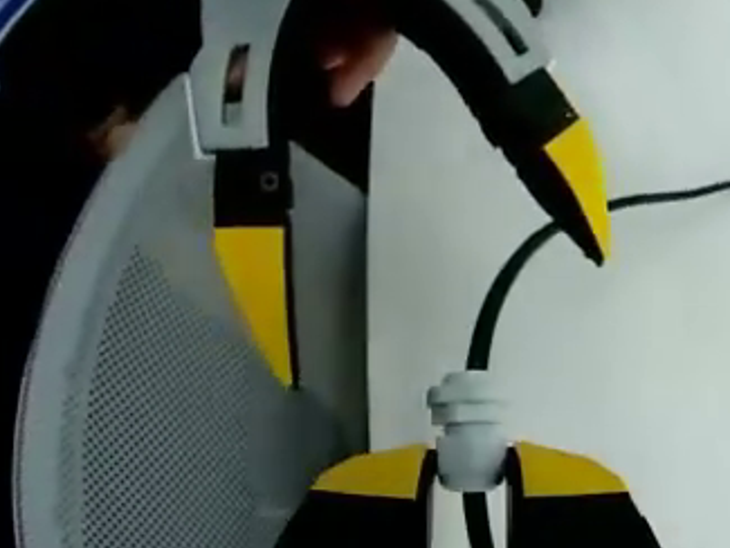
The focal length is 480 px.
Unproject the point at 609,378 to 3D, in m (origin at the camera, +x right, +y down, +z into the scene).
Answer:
(0.139, 0.065, 0.246)

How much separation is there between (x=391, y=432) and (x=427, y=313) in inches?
3.14

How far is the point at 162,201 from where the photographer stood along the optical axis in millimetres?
253

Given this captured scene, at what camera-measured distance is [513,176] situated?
0.328 m

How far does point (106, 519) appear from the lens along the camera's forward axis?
0.618 ft

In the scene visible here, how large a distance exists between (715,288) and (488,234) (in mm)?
159

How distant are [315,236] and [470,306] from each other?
0.117 m

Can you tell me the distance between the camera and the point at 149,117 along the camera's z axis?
0.251 m

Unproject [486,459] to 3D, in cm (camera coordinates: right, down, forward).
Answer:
(2.9, 4.9, 11.4)

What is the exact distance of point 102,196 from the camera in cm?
23.0

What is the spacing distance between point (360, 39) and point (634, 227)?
22.4 centimetres

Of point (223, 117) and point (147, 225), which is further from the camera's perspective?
point (147, 225)

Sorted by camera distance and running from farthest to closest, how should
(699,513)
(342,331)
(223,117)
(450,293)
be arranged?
(342,331) → (450,293) → (699,513) → (223,117)

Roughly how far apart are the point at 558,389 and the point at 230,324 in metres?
0.195

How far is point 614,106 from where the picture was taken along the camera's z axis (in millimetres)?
327

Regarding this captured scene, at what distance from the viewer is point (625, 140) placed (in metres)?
0.310

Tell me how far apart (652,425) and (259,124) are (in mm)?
250

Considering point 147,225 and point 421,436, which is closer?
point 147,225

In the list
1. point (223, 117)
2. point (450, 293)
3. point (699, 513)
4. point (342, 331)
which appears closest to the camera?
point (223, 117)

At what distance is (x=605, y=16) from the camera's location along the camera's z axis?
37.7cm

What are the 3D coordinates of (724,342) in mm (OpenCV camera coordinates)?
(213, 49, 226)

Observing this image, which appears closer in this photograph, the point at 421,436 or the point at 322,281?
the point at 421,436

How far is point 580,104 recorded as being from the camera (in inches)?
13.30
